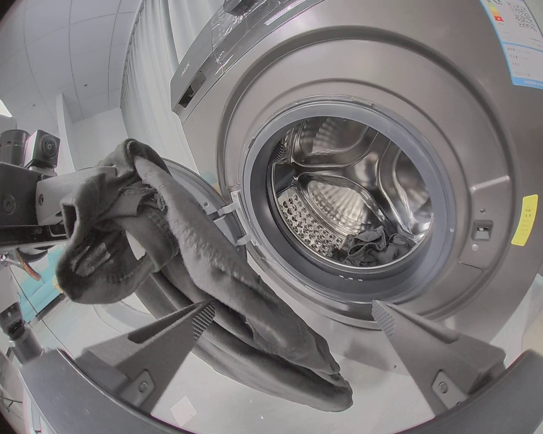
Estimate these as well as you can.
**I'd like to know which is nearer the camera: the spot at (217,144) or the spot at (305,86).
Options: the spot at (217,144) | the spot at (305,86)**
the spot at (305,86)

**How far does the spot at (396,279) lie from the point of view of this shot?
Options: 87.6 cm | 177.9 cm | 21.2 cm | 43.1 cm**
21.2 cm

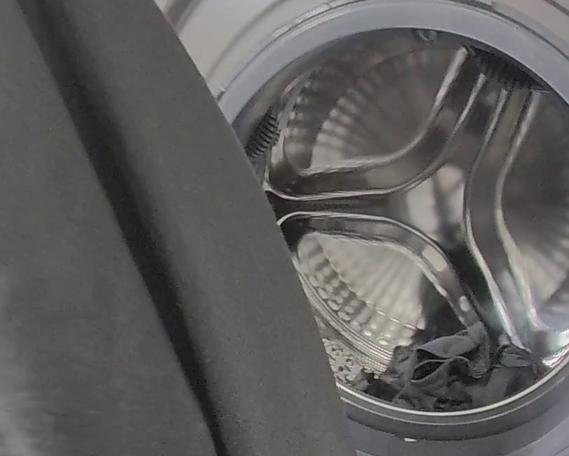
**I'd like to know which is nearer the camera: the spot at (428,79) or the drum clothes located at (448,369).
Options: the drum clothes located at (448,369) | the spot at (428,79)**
the drum clothes located at (448,369)

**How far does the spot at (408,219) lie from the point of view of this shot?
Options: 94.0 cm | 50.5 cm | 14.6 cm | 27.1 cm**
50.5 cm

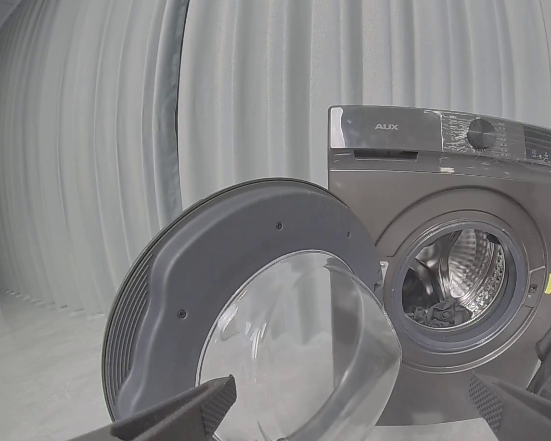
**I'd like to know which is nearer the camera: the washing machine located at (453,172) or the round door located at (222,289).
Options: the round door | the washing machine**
the round door

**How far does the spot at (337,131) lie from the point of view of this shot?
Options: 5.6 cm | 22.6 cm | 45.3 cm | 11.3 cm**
45.3 cm

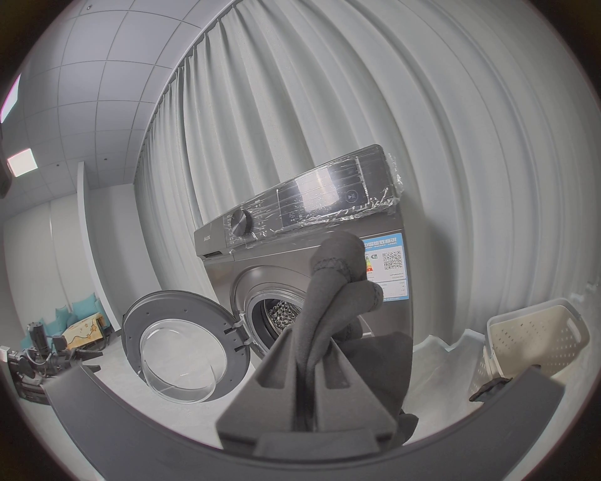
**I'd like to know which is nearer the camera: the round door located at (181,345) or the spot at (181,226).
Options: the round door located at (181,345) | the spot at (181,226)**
the round door located at (181,345)

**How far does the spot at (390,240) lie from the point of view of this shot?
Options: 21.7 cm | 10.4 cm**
21.7 cm

